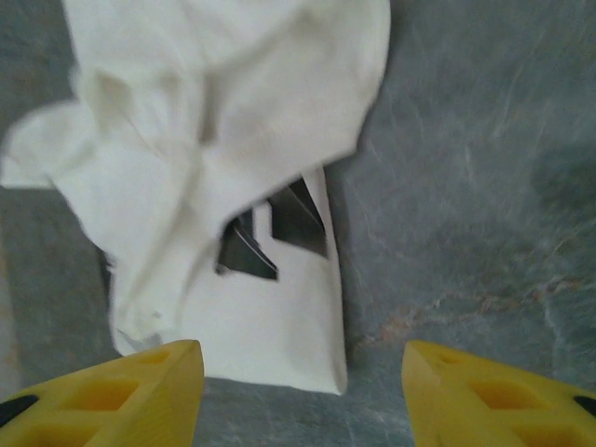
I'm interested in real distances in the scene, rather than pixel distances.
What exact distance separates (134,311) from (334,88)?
0.527 feet

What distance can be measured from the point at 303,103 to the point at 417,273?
89mm

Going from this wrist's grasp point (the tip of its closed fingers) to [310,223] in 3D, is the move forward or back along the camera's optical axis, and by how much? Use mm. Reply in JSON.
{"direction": "forward", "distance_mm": 75}

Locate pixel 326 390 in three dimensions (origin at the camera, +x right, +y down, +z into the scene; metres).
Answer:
(0.012, 0.082, 0.174)

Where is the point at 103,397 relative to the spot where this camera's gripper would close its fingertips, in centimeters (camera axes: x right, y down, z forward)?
(-4.0, 0.1, -2.1)

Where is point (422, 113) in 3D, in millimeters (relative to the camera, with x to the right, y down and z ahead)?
(50, -45, 151)

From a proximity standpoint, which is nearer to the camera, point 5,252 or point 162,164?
point 162,164

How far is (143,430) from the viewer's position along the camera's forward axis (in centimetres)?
6.2

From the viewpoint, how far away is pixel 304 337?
173 mm

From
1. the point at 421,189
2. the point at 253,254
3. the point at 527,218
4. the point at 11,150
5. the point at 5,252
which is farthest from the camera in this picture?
the point at 5,252

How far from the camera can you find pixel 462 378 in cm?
7.0

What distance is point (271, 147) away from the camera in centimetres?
16.4

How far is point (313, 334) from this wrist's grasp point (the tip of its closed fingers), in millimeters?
81

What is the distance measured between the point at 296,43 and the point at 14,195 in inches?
17.85

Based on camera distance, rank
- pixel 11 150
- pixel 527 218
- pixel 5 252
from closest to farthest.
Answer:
1. pixel 527 218
2. pixel 11 150
3. pixel 5 252

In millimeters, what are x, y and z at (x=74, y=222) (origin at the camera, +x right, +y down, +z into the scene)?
(-219, 2, 348)

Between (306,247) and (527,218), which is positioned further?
(306,247)

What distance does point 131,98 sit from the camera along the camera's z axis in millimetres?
166

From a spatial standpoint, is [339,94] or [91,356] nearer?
[339,94]

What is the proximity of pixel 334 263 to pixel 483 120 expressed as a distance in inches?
3.53

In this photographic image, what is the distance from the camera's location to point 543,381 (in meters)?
0.069

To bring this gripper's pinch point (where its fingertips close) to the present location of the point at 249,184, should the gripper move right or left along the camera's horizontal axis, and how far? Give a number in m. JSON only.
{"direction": "left", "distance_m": 0.024}

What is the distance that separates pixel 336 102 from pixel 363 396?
14.2 cm

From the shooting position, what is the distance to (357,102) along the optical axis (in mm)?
164

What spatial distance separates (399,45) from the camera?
6.05 inches

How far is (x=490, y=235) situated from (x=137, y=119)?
0.531ft

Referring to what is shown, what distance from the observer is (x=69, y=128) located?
19.6 centimetres
